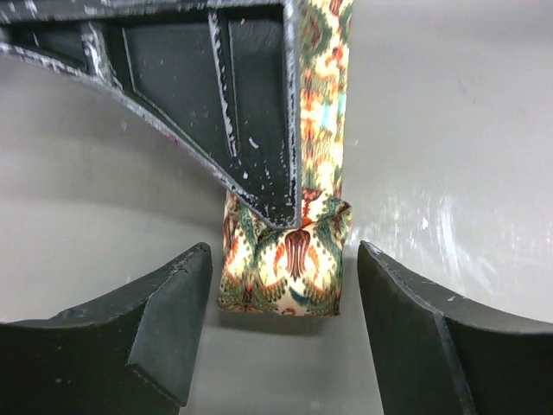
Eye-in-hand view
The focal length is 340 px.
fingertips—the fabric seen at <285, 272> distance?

0.026 metres in a straight line.

